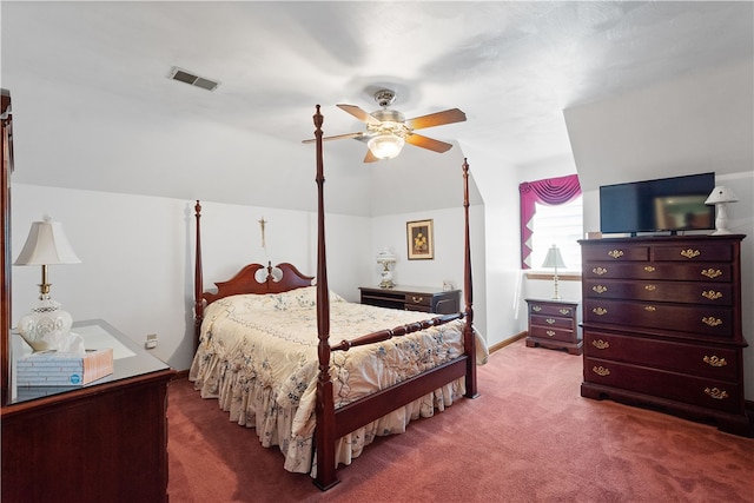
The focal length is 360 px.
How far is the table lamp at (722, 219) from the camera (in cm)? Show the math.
Endpoints: (724, 186), (714, 233)
True size ≈ 37.4 cm
Apparent size = √((724 − 714)² + (233 − 186)²) = 48 px
Distance from the camera = focal length × true size ÷ apparent size = 360 × 37.4 ÷ 48 = 280.5 cm
